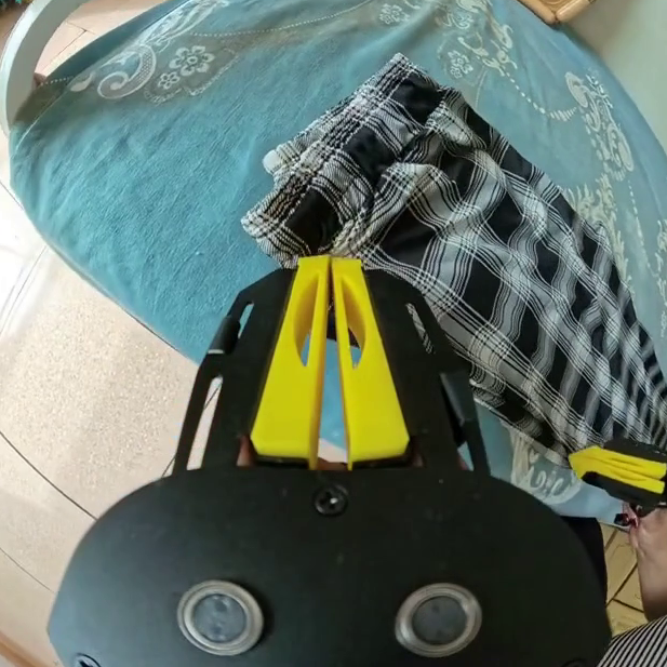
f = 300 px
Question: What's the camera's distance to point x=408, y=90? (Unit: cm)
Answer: 19.7 centimeters.

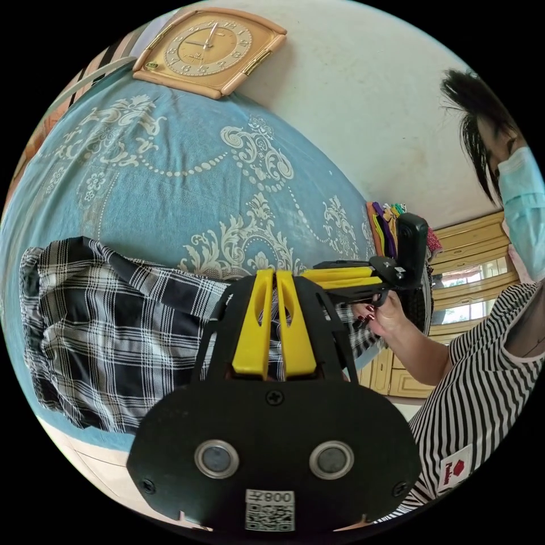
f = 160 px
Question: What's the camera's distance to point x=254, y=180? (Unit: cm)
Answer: 34.1 centimeters.

